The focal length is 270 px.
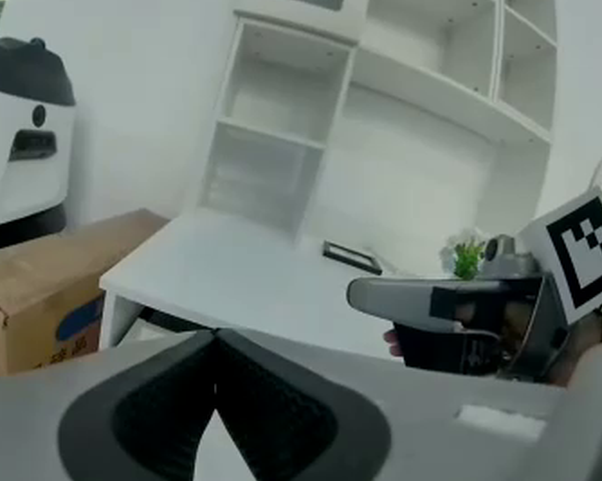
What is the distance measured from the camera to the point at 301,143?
59.9 centimetres

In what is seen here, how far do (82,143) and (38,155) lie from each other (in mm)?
345

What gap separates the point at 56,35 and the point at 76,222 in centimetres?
75.8

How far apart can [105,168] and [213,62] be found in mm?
529

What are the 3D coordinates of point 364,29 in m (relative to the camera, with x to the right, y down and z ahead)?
(0.250, -0.661, 0.748)

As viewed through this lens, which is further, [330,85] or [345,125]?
[345,125]

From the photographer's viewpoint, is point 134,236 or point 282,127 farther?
point 282,127

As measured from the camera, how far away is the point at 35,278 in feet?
0.961

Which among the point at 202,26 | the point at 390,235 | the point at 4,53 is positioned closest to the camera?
the point at 4,53

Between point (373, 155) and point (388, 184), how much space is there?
0.357ft

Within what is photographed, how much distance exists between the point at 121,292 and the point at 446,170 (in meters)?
1.027

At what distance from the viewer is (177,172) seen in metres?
0.793

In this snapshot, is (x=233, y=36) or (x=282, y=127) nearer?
(x=233, y=36)

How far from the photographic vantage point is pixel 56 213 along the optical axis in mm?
575

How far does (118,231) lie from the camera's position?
22.05 inches

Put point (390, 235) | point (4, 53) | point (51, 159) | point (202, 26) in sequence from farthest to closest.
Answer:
point (390, 235) → point (202, 26) → point (51, 159) → point (4, 53)

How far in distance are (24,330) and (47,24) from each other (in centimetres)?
114.4

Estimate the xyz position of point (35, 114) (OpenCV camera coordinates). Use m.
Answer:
(-0.569, -0.265, 0.364)

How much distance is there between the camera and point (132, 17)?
1.962 feet

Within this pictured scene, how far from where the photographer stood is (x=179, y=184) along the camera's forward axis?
2.644 ft

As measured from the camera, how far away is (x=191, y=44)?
67.1 centimetres

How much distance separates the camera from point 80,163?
0.724 metres

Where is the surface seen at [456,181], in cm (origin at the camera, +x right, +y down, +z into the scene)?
(56.7, -19.2, 96.1)
